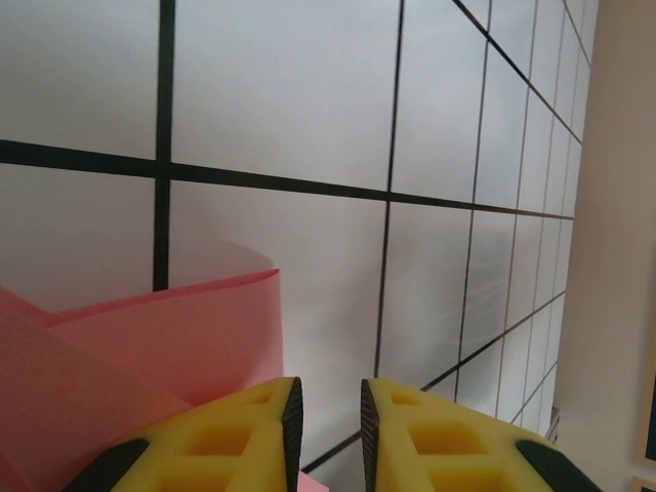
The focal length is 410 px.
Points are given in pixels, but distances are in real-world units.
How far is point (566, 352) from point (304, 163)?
0.643 m

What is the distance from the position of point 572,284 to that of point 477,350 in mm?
421

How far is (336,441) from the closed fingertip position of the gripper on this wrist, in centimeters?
7.6

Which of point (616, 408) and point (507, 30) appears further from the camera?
point (616, 408)

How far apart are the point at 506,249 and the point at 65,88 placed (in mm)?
304

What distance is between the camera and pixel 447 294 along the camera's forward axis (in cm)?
22.9

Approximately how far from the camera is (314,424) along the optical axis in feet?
0.477

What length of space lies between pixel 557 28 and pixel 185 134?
407 millimetres

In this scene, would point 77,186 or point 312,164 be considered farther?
point 312,164

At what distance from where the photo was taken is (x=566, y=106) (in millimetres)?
438

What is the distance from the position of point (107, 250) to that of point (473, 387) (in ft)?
0.877

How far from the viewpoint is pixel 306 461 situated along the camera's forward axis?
0.473 feet

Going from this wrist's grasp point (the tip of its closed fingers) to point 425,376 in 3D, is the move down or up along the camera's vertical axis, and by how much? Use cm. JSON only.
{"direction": "down", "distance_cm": 3.5}

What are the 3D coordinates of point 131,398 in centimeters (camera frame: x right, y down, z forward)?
(-3.7, 2.8, 7.6)

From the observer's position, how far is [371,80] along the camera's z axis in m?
0.151

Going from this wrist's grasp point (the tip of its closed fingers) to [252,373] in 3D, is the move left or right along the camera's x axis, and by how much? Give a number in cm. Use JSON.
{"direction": "left", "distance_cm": 2.2}

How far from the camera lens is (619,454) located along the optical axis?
588 millimetres

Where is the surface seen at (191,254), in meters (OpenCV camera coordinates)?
(-0.033, 0.002, 0.100)

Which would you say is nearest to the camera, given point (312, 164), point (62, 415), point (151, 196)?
point (62, 415)

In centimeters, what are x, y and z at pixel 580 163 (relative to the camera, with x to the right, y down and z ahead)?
(37.5, -12.5, 59.2)

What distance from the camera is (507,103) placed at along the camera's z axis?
0.277m

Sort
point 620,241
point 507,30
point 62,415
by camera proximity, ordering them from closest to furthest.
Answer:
point 62,415 < point 507,30 < point 620,241

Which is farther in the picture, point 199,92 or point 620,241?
point 620,241

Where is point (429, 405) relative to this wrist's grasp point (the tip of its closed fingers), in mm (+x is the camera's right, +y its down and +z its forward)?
(18, -5, -18)

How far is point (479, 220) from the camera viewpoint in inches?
10.15

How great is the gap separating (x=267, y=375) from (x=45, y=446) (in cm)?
6.6

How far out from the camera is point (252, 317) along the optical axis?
11.4 centimetres
